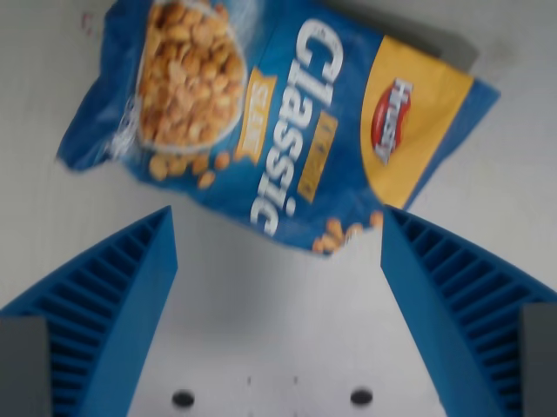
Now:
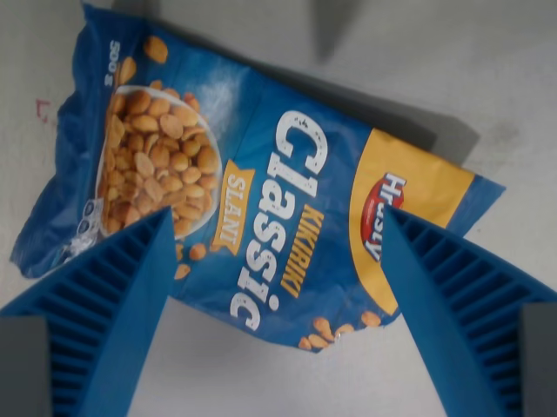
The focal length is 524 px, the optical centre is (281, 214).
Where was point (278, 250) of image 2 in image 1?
[296, 157]
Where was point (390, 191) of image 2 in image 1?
[398, 97]
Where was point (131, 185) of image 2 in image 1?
[165, 93]
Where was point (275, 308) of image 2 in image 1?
[291, 213]
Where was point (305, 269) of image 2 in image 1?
[319, 174]
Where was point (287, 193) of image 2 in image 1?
[305, 100]
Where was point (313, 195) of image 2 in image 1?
[329, 102]
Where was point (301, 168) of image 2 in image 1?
[319, 75]
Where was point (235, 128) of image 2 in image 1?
[260, 38]
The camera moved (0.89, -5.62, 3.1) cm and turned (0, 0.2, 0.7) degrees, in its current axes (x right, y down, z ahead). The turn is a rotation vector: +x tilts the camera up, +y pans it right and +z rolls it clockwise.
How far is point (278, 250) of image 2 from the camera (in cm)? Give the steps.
Match in image 1: (296, 157)
Lens distortion: small
Without the rotation = (296, 157) rotated by (0, -0.2, -0.7) degrees = (293, 157)
Parallax in y = 157 − 250 = -93 px
Pixels from centre = 157 − 214 = -57 px
Depth = (focal length × move down − pixels from centre × move ahead) / parallax = (524 × (-5.62) − (-57) × 3.1) / (-93) = (-2944.88 − (-176.7)) / (-93) = -2768.18 / (-93) = 29.8 cm
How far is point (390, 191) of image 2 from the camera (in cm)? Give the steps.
Match in image 1: (398, 97)
Lens distortion: small
Without the rotation = (398, 97) rotated by (0, -0.2, -0.7) degrees = (395, 96)
Parallax in y = 96 − 191 = -95 px
Pixels from centre = 96 − 214 = -118 px
Depth = (focal length × move down − pixels from centre × move ahead) / parallax = (524 × (-5.62) − (-118) × 3.1) / (-95) = (-2944.88 − (-365.8)) / (-95) = -2579.08 / (-95) = 27.1 cm
